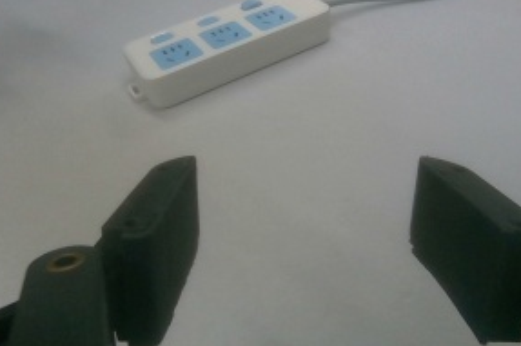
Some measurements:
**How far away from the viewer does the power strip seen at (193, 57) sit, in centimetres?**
roughly 29.0 cm

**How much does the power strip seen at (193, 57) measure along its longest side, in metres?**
roughly 0.161 m

